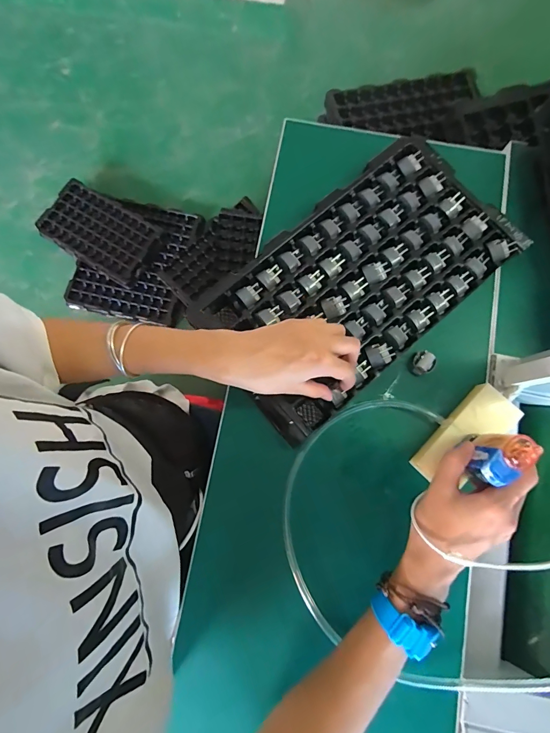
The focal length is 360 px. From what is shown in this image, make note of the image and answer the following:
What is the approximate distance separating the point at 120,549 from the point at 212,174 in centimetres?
136.3

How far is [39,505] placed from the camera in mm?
229

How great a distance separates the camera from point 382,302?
0.421 m

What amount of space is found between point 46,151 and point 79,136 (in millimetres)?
144

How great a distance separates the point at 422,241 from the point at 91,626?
0.470m

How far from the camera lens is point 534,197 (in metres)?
0.472

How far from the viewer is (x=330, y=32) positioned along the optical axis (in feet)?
4.740

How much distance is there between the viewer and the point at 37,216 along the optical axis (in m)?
1.271

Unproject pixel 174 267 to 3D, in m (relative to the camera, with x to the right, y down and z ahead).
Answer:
(-0.303, -0.299, 1.097)

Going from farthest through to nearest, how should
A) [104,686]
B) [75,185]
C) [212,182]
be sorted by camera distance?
[212,182], [75,185], [104,686]

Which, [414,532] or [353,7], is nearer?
[414,532]

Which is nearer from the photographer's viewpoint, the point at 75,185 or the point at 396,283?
the point at 396,283

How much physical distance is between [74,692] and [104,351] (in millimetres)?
267

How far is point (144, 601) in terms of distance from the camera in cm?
30.0

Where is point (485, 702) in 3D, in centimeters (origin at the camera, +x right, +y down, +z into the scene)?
(21.1, 33.6, 36.4)

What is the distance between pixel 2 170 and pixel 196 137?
0.734m

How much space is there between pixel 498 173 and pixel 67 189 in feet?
4.216

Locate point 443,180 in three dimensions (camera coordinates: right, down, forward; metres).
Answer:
(0.203, -0.224, 0.438)

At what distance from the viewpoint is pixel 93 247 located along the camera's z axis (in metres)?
1.212

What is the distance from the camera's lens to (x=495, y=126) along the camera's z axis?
59.9cm

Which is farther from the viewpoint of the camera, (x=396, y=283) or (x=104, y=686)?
(x=396, y=283)

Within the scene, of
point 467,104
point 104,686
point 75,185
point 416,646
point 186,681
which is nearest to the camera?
point 104,686

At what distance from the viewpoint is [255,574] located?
40.5cm
